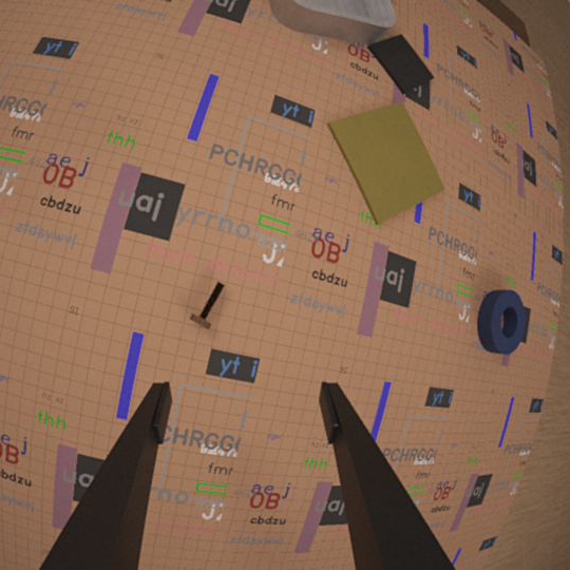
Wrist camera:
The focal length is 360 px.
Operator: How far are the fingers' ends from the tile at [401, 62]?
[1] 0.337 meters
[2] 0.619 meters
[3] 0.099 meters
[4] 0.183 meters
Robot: [1]
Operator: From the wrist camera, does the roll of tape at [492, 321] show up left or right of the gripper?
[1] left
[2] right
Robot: [2]
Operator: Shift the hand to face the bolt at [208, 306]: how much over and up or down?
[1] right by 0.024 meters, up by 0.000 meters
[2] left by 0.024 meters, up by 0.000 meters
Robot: [2]
